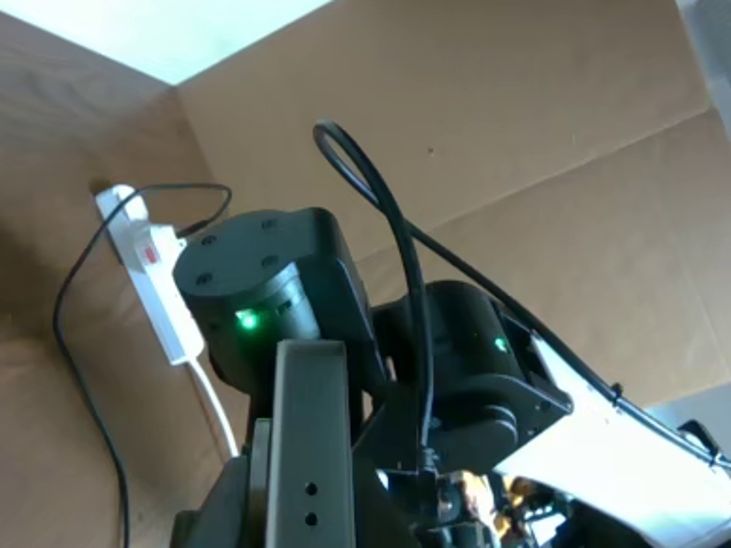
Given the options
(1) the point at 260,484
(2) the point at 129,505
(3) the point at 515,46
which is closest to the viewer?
(1) the point at 260,484

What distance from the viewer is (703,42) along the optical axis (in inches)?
125.30

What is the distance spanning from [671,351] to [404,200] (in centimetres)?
48.5

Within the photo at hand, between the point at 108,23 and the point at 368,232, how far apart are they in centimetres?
50.4

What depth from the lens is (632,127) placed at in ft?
3.189

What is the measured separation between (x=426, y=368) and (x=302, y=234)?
0.075 m

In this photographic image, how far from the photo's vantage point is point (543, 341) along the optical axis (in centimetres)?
33.0

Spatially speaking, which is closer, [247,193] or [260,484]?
[260,484]

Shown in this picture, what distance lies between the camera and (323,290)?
0.802 feet

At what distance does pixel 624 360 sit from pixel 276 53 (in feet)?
2.512

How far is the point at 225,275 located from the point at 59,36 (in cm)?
66.7

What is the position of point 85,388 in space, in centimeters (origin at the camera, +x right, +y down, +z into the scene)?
(-24.1, 9.9, 50.9)

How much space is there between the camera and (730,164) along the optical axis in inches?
37.89

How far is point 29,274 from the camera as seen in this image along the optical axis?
1.633ft

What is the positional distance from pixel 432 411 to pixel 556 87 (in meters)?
0.839

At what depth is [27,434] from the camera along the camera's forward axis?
16.75 inches

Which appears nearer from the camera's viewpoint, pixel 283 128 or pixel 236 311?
pixel 236 311

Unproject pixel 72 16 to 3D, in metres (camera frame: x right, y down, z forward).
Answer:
(-0.353, -0.312, 0.709)

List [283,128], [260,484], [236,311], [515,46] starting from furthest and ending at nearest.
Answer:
[283,128] → [515,46] → [236,311] → [260,484]

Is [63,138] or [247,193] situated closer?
[63,138]

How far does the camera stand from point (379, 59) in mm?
1008

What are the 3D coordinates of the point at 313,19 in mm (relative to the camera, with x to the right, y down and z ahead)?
(-88, -426, 1020)

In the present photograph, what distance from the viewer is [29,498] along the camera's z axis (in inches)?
15.92
